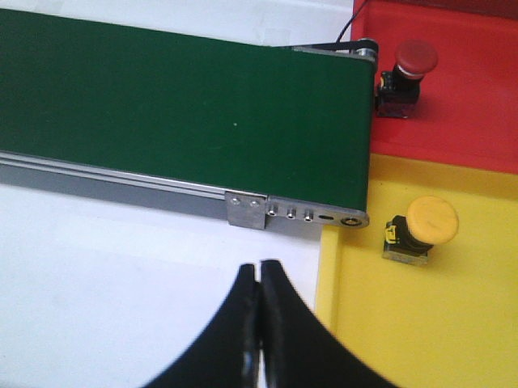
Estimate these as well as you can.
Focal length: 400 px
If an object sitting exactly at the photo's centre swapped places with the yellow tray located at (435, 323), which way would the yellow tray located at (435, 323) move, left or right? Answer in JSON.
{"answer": "left"}
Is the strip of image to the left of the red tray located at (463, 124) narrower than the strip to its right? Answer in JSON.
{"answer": "no"}
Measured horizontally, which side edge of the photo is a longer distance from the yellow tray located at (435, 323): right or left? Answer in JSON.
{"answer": "left"}
